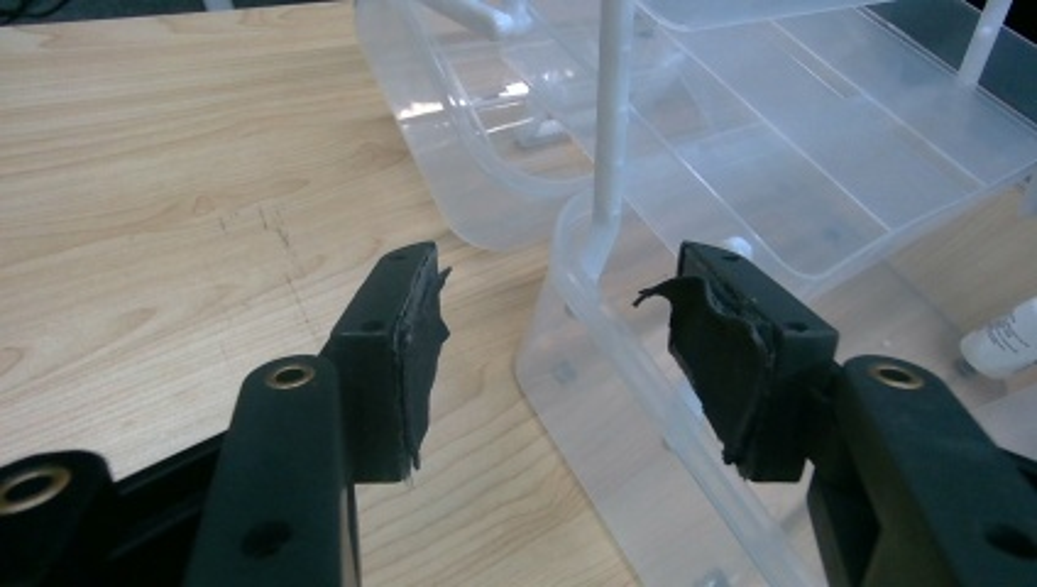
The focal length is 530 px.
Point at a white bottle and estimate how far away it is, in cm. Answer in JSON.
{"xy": [1003, 341], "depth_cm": 31.2}
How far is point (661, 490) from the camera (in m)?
0.223
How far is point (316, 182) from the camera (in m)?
0.320
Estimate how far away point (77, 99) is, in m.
0.317
